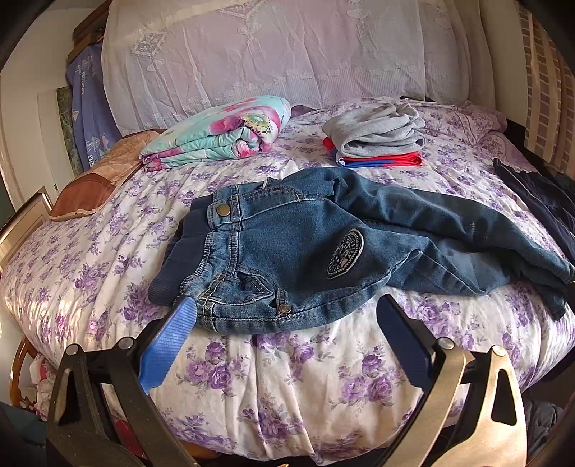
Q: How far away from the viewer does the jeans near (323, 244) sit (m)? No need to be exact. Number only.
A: 0.24
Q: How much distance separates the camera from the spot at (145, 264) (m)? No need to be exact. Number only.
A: 0.25
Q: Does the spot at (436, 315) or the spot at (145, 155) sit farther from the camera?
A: spot at (145, 155)
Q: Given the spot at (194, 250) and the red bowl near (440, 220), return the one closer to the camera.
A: No red bowl in this image
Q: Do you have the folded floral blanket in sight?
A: Yes
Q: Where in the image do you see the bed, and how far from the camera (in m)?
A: (107, 230), 0.33 meters
